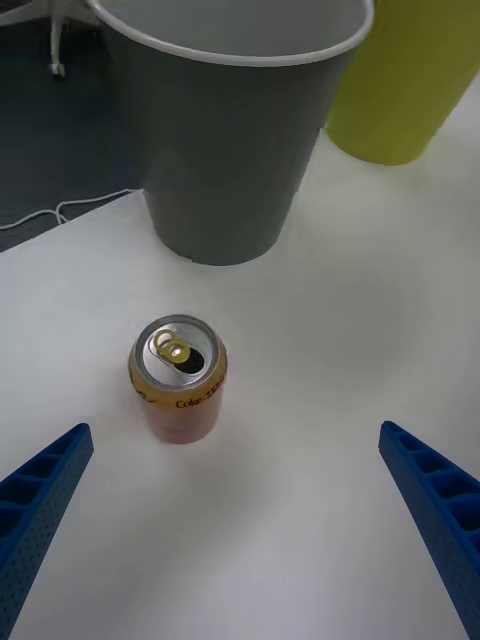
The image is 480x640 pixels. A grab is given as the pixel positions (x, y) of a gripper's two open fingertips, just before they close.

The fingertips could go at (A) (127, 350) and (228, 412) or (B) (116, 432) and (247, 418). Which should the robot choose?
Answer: A

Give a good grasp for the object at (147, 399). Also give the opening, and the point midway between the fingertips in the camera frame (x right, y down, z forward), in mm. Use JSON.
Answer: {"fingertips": [[115, 381], [241, 369]], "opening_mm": 86, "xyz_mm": [-40, 37, 271]}

